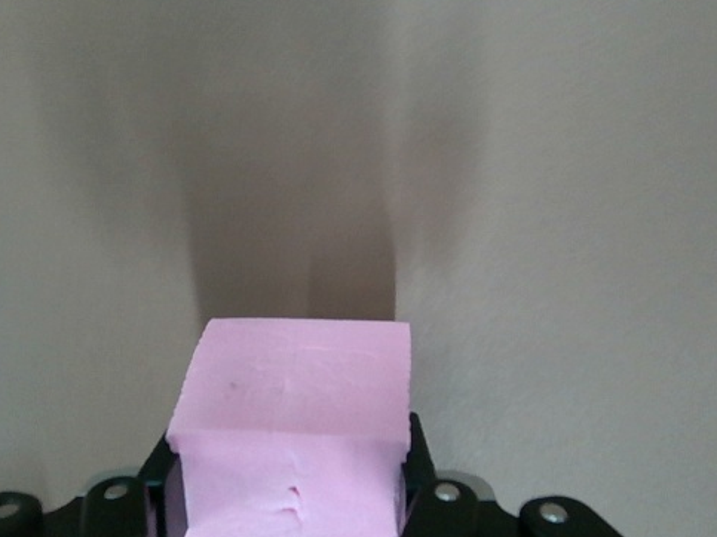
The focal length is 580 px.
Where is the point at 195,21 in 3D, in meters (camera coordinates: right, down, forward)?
(-0.052, -0.079, 0.179)

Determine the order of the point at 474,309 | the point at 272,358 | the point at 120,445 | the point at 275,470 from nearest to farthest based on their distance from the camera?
the point at 275,470 < the point at 272,358 < the point at 474,309 < the point at 120,445

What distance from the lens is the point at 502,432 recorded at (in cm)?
21.8

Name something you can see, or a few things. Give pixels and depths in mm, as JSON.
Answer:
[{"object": "pink block", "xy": [294, 395], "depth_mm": 137}]

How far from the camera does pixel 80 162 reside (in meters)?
0.19

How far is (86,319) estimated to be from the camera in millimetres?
211

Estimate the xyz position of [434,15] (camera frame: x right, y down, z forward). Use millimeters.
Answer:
(23, -79, 176)

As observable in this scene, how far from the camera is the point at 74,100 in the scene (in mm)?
188

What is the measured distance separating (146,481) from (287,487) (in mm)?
30

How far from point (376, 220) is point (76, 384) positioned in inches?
5.24

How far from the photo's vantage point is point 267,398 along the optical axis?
136mm

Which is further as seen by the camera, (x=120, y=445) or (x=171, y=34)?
(x=120, y=445)

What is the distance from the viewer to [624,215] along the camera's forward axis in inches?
7.59

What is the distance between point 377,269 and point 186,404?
0.289ft

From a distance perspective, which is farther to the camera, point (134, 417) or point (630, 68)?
point (134, 417)

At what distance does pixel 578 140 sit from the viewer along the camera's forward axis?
7.33 inches

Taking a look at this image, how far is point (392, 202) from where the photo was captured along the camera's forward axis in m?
0.19

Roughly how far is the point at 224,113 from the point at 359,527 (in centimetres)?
13.1
